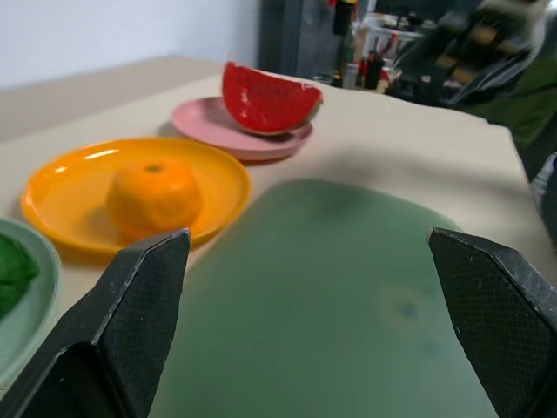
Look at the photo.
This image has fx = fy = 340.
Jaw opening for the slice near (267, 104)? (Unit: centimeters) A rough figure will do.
about 8 cm
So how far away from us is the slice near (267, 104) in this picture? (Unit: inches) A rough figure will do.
about 18 in
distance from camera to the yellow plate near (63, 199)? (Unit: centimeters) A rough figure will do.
about 30 cm
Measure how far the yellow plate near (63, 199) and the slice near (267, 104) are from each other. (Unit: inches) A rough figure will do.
about 11 in
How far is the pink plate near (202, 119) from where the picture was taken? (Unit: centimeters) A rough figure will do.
about 49 cm
